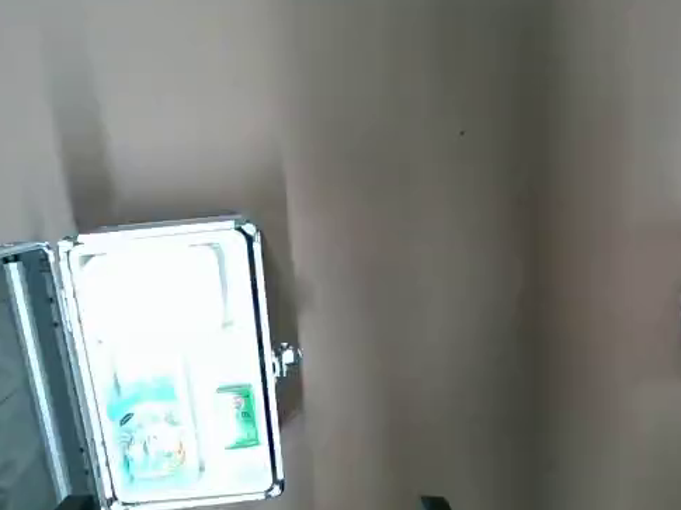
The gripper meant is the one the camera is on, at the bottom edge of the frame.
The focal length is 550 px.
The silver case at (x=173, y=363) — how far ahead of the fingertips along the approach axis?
33.3 centimetres
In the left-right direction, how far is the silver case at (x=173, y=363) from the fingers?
10.1 centimetres to the left
